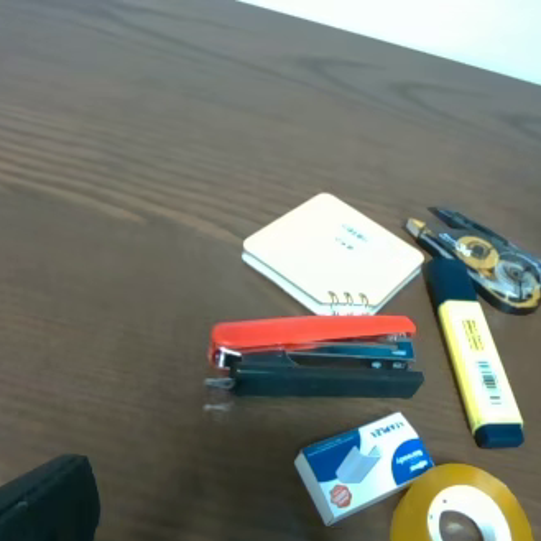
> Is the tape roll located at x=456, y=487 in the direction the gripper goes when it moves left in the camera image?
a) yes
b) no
b
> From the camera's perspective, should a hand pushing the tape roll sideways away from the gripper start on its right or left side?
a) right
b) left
b
